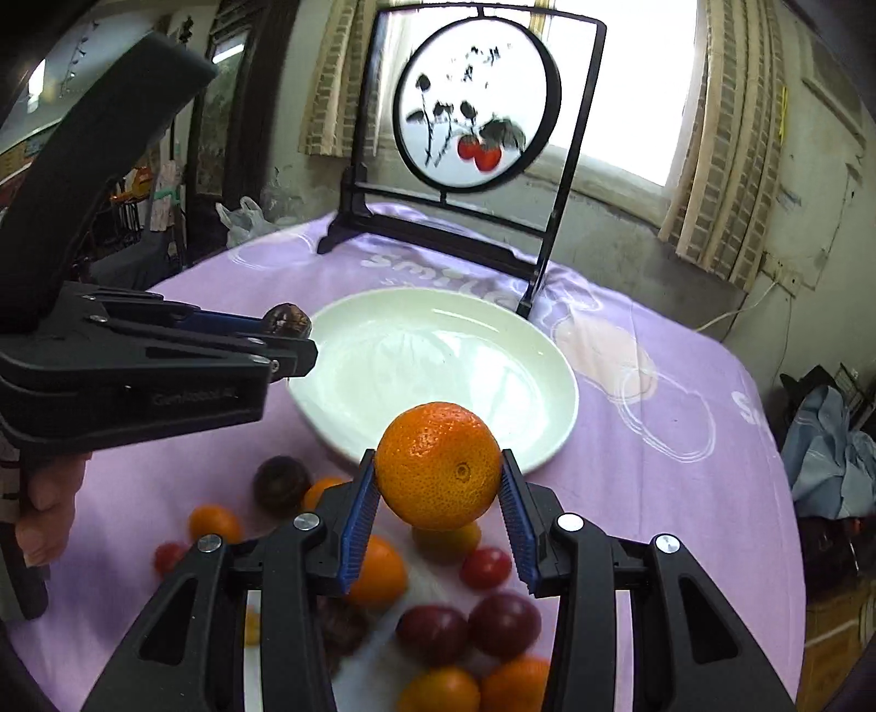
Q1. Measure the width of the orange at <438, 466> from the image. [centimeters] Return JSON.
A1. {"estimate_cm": 4.1}

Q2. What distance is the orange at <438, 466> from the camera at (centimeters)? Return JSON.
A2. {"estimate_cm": 9.9}

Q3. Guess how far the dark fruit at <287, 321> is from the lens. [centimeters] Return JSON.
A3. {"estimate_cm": 15.0}

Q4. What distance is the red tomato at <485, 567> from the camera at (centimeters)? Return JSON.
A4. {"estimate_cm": 17.0}

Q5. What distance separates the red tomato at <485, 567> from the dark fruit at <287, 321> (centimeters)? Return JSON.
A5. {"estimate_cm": 17.1}

